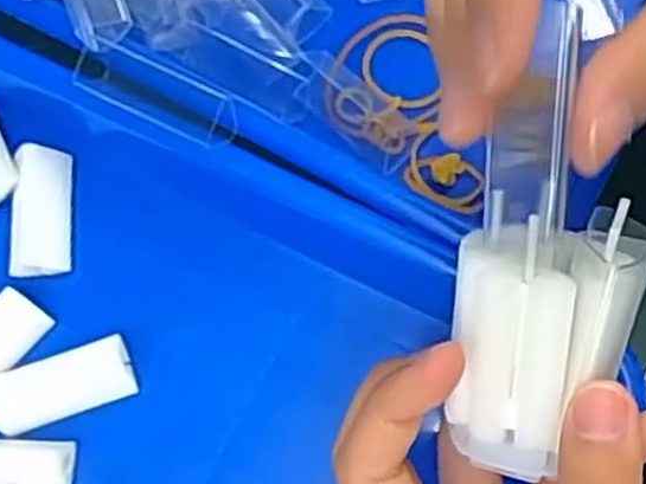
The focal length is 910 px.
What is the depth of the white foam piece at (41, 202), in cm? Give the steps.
Edges: (43, 145), (39, 277)
True size ≈ 4.7 cm
Apparent size = √((43 − 39)² + (277 − 145)²) = 132 px
Depth = focal length × true size / apparent size = 910 × 4.7 / 132 = 32.4 cm
